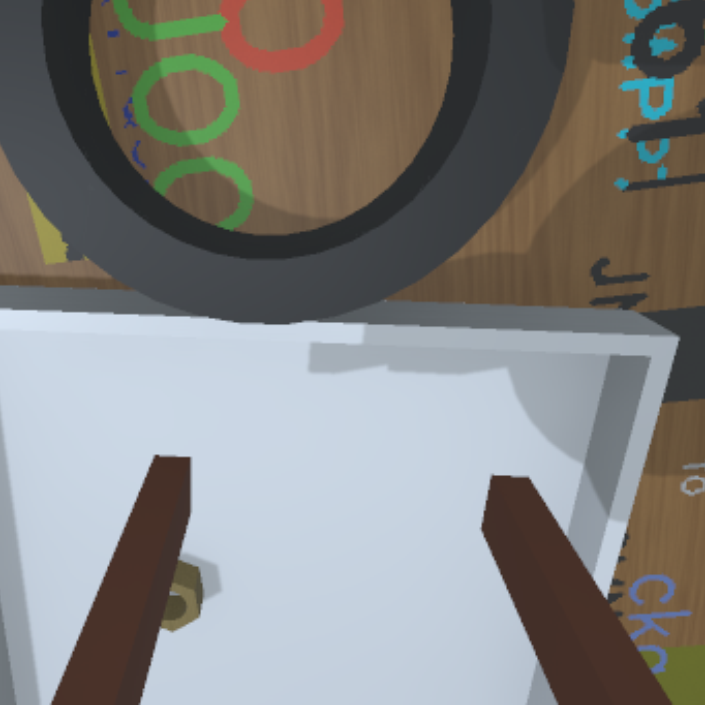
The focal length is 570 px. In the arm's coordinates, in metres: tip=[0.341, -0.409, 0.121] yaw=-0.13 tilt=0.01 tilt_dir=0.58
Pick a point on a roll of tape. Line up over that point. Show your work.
Roll of tape: pixel (218, 265)
Going straight down, the gripper lands at: (323, 378)
Offset right in the picture ~ -0.024 m
Offset up in the picture ~ 0.033 m
Picture right, in the arm's axes = (cos(yaw), sin(yaw)) = (cos(-0.13), sin(-0.13)) = (0.992, -0.130)
Picture up, in the arm's axes = (-sin(yaw), cos(yaw)) = (0.130, 0.992)
Move = offset right * picture right + offset up * picture up = -0.024 * (0.992, -0.130) + 0.033 * (0.130, 0.992) = (-0.020, 0.036) m
New position = tip + move = (0.341, -0.409) + (-0.020, 0.036) = (0.321, -0.373) m
Length of the move = sqrt((-0.020)**2 + 0.036**2) = 0.041 m
Lined up before moving (within 0.02 m)? 0.041 >= 0.02, so no
